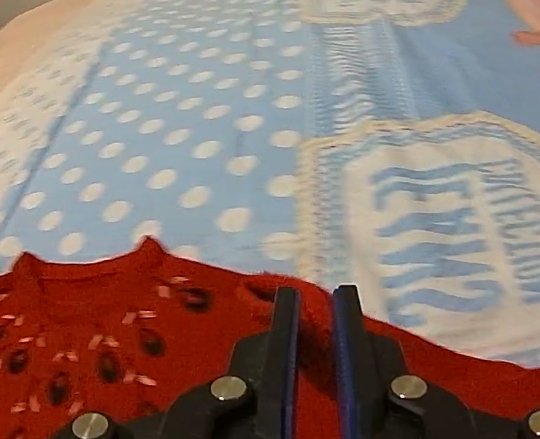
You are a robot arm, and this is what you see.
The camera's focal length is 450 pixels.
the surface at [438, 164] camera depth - 41.2 cm
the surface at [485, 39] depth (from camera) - 56.6 cm
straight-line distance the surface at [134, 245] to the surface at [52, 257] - 9.8 cm
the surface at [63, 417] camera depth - 29.6 cm
